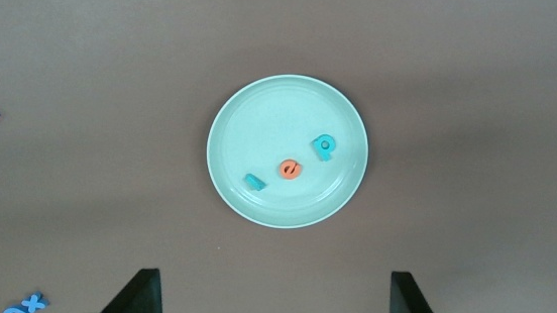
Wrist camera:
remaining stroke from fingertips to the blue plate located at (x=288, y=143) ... 341 mm
